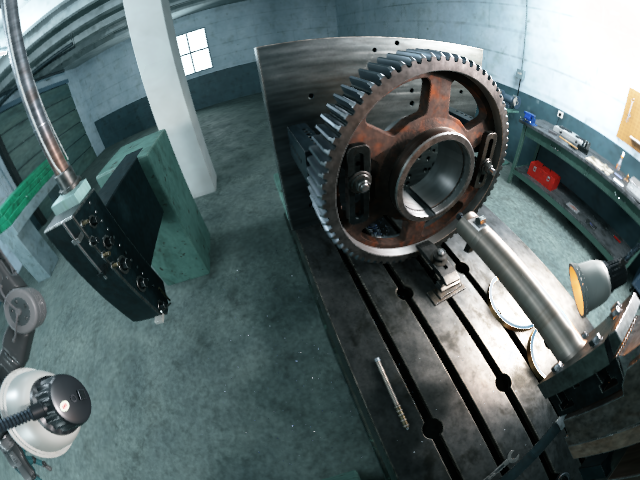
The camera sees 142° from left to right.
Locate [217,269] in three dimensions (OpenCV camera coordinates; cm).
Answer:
(-89.4, 25.7, 212.1)

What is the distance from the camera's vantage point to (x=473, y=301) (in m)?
0.817

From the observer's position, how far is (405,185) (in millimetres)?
1199

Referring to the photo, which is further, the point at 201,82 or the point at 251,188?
the point at 201,82

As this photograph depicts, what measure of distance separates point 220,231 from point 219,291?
759 mm

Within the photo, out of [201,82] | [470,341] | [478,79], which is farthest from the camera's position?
[201,82]

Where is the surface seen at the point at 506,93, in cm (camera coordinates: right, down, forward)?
(272.9, -214.4, 264.8)

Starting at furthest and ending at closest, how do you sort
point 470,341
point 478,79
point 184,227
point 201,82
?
point 201,82 → point 184,227 → point 470,341 → point 478,79

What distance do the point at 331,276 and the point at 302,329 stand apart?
851 millimetres

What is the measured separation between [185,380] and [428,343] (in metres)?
1.567

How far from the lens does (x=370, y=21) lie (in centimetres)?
494.1

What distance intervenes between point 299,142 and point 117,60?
939.8 cm

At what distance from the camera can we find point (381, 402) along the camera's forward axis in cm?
62.5

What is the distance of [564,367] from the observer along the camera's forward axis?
0.293 metres

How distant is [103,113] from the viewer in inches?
230.29

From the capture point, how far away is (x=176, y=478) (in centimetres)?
90.8

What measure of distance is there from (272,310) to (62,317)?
2.572 meters

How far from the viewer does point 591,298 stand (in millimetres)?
352

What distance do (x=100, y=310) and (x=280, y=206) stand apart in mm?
2217

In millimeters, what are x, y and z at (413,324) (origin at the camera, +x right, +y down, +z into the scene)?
(313, 283, 793)

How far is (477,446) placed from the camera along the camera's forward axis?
0.467 metres

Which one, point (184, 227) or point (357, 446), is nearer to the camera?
point (357, 446)

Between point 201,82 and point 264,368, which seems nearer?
point 264,368
